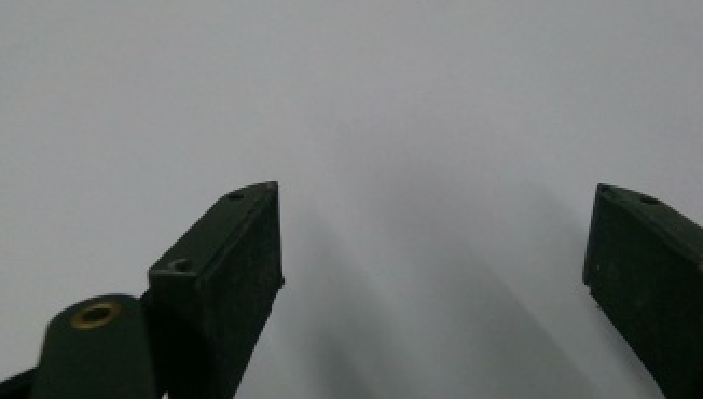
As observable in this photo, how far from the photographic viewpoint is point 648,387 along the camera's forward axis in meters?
0.105

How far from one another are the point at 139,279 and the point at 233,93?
0.228 ft

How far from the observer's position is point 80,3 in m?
0.204

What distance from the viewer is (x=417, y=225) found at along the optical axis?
13.3cm

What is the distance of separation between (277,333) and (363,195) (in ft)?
0.148

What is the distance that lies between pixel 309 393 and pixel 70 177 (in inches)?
4.11

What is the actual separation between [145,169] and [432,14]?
118 millimetres

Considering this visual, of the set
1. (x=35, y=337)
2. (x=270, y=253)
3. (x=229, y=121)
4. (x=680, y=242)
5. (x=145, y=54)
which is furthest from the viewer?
(x=145, y=54)

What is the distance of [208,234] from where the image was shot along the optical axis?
0.247 feet

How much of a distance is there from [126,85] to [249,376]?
117 millimetres

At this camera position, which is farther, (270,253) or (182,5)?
(182,5)

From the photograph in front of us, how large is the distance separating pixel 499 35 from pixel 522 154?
0.178 ft

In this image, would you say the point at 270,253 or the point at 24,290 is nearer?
the point at 270,253

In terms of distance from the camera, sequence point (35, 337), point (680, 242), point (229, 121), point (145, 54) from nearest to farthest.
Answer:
point (680, 242), point (35, 337), point (229, 121), point (145, 54)

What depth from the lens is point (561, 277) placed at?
0.394 ft

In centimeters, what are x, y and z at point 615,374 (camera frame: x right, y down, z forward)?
(6.2, 4.1, 10.7)

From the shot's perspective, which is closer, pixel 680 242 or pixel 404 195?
pixel 680 242

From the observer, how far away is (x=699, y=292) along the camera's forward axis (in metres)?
0.064

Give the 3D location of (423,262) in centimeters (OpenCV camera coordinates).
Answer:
(2.0, 1.7, 12.7)

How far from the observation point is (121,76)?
0.583 feet

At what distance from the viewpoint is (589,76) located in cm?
15.4

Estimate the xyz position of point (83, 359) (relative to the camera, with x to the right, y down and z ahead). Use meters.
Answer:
(-0.031, 0.018, 0.057)

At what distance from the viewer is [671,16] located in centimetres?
16.4
